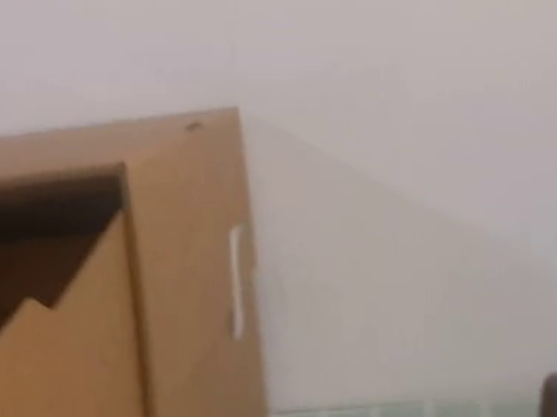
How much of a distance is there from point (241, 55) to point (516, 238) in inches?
10.47

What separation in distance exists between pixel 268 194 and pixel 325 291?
97 millimetres

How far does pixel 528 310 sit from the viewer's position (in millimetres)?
739

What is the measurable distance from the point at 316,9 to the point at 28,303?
1.419 ft

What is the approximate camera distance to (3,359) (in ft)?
0.997

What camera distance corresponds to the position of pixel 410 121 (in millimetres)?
711

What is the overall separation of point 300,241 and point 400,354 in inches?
5.18

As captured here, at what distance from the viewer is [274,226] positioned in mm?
741

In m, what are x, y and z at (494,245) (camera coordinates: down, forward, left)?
(0.031, 0.729, -0.176)

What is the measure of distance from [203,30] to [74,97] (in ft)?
0.396

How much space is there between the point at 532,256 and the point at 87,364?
453mm

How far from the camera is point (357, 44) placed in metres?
0.701

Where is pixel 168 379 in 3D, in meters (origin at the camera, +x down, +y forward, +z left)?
(0.096, 0.491, 0.062)

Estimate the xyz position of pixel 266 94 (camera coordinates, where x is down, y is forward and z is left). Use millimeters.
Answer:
(-91, 716, 9)

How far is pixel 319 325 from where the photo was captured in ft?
2.487

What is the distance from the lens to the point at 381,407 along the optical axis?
0.782 m

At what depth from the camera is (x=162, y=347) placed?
0.481 m

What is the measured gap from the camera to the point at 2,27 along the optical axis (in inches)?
28.46
